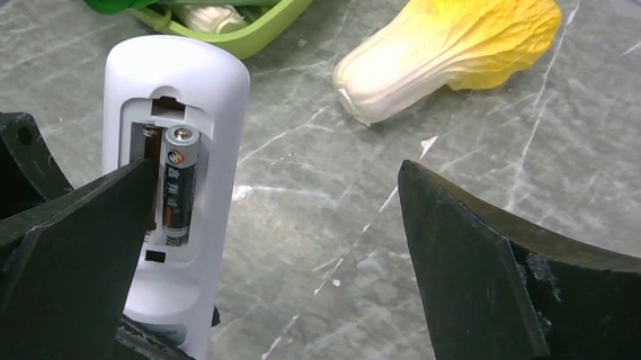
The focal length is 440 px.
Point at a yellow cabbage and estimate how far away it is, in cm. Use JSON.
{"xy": [461, 29], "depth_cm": 39.9}
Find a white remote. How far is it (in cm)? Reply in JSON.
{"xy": [179, 80], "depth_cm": 12.8}
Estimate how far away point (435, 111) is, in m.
0.459
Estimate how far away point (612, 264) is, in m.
0.062
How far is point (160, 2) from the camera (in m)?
0.426
